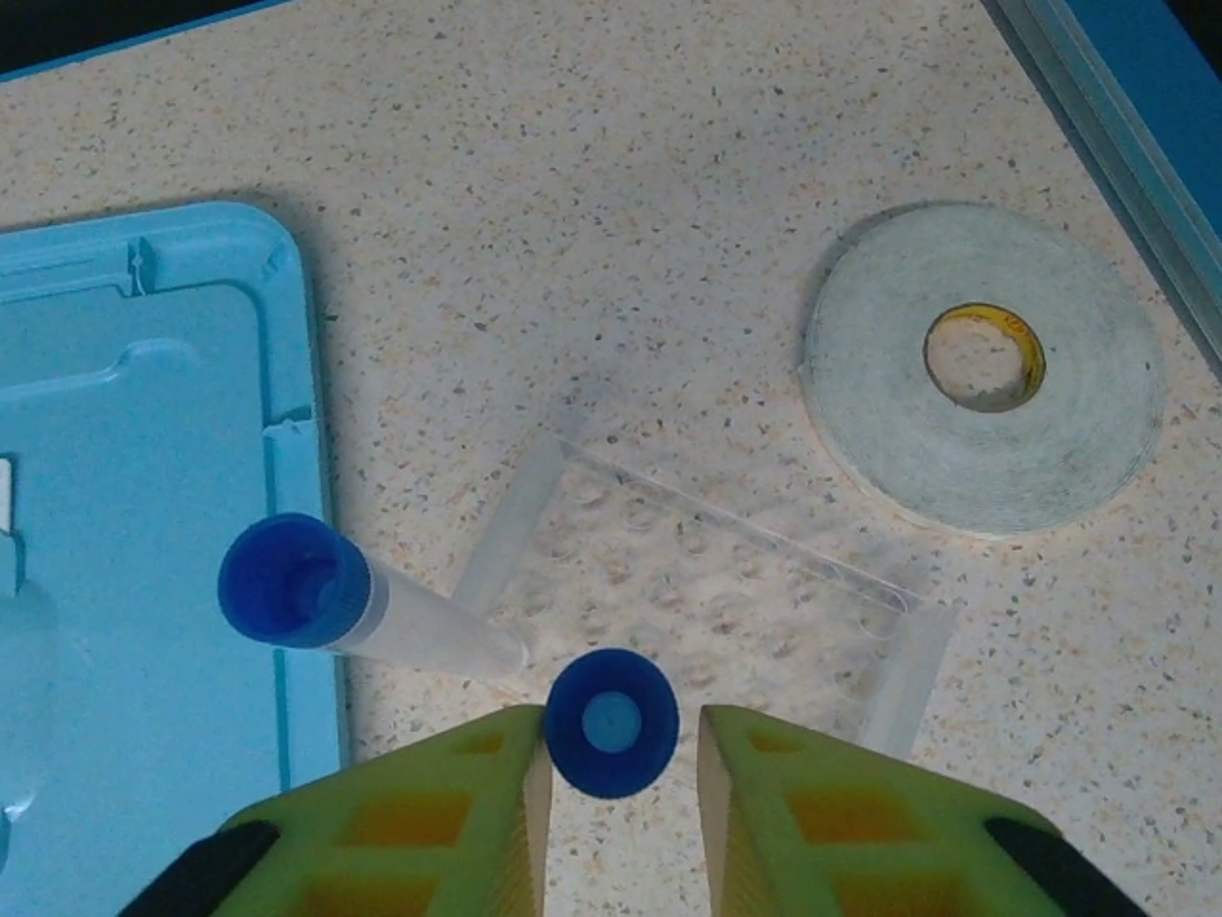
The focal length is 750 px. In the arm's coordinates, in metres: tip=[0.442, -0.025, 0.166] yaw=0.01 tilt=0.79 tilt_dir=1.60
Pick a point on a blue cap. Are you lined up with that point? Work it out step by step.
Blue cap: pixel (613, 711)
Spot straight below the gripper: (624, 743)
Offset right in the picture ≈ -0.001 m
Offset up in the picture ≈ 0.003 m
Picture right, in the arm's axes = (cos(yaw), sin(yaw)) = (cos(0.01), sin(0.01)) = (1.000, 0.010)
Picture up, in the arm's axes = (-sin(yaw), cos(yaw)) = (-0.010, 1.000)
Move = offset right × picture right + offset up × picture up = -0.001 × (1.000, 0.010) + 0.003 × (-0.010, 1.000) = (-0.001, 0.003) m
Target = tip + move = (0.442, -0.025) + (-0.001, 0.003) = (0.441, -0.022) m
Distance to move = √((-0.001)² + 0.003²) = 0.003 m
Lined up (within 0.02 m)? 0.003 < 0.02, so yes
